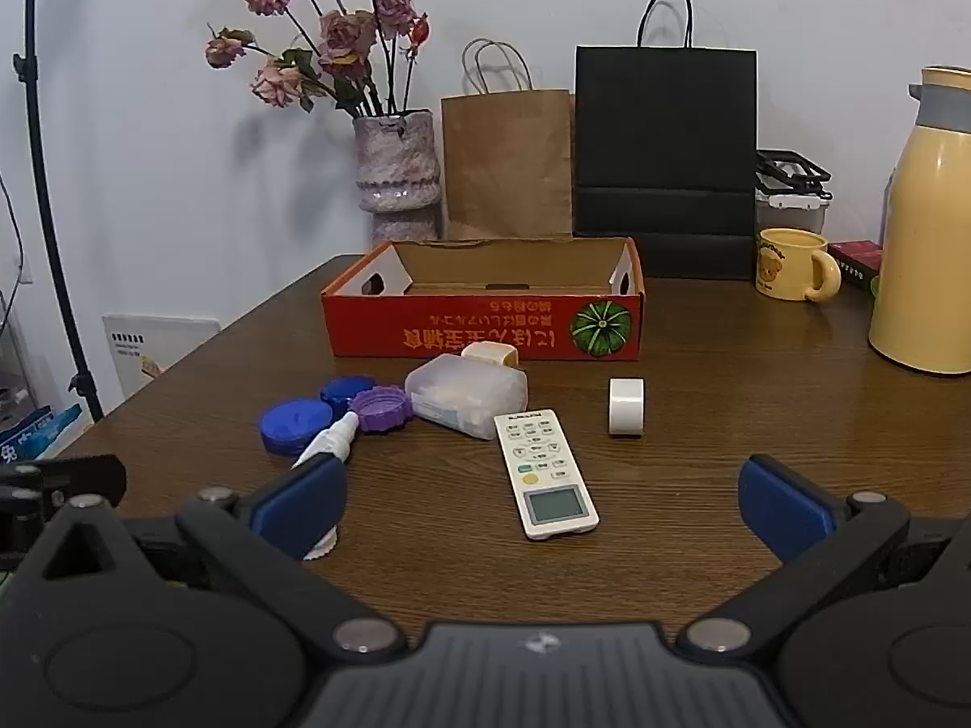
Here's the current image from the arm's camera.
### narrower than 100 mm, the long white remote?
yes

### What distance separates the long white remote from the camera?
Approximately 397 mm.

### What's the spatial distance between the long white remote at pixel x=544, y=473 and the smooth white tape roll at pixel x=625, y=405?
It comes to 87 mm.

